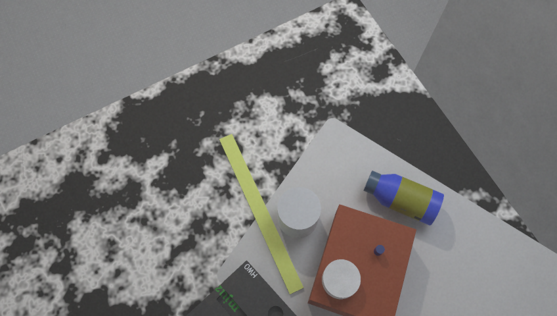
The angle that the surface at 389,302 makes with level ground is 0 degrees.
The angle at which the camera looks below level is 69 degrees.
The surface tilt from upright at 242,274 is 90 degrees.
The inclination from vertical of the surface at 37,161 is 90 degrees.
